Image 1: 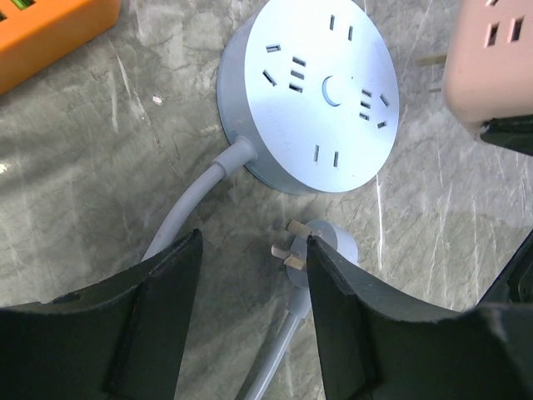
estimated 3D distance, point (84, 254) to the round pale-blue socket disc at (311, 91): 121 millimeters
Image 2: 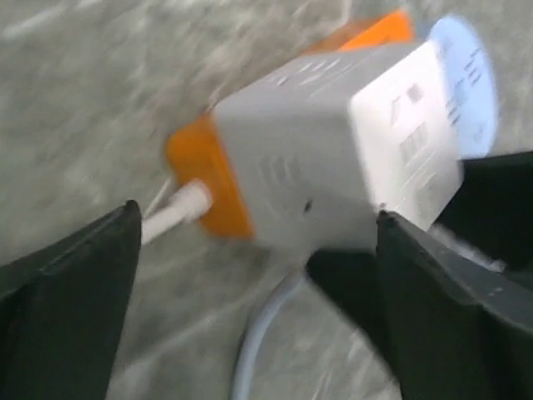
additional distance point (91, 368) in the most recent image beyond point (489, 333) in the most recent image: 44 millimeters
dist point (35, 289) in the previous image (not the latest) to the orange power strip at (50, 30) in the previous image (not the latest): 91 millimeters
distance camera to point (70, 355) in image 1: 55 millimeters
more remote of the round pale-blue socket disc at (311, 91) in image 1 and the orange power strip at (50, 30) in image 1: the round pale-blue socket disc
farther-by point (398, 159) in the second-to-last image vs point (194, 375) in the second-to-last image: 77 millimeters
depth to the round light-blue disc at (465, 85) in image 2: 325 millimeters
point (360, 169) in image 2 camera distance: 144 millimeters
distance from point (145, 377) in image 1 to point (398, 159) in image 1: 208 millimeters
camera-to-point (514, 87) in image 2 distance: 459 millimeters
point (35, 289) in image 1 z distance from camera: 122 millimeters
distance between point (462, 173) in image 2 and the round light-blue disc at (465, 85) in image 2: 152 millimeters
